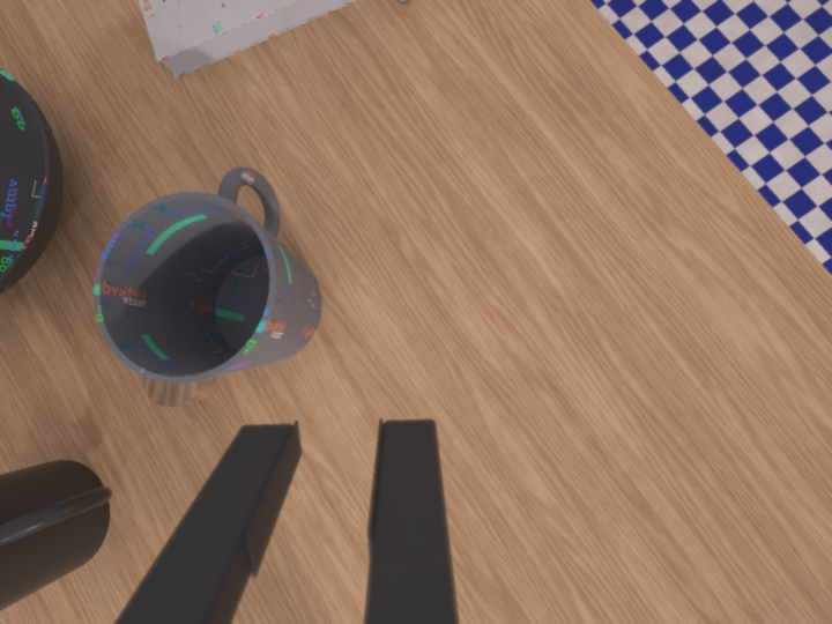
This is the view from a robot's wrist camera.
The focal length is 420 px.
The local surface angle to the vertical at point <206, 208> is 5°.
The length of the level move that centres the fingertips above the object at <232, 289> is 11.7 centimeters.
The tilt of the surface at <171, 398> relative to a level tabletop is 0°.
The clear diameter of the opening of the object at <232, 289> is 8.9 centimeters.
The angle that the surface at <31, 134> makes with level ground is 39°.
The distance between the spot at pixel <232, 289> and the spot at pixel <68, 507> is 15.3 centimeters.
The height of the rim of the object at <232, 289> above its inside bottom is 8.8 centimeters.
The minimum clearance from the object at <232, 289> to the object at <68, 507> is 9.5 centimeters.
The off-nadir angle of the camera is 9°.
